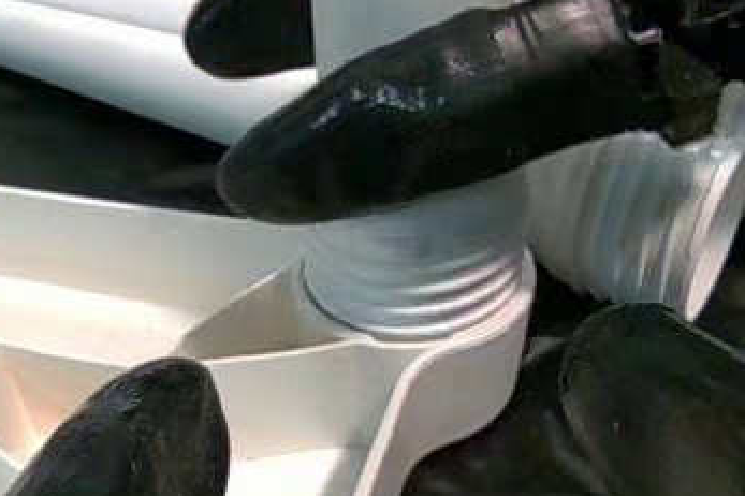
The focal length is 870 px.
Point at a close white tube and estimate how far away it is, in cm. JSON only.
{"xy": [136, 69], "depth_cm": 27.5}
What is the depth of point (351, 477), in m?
0.166
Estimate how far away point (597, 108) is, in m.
0.134
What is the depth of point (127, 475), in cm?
7.3
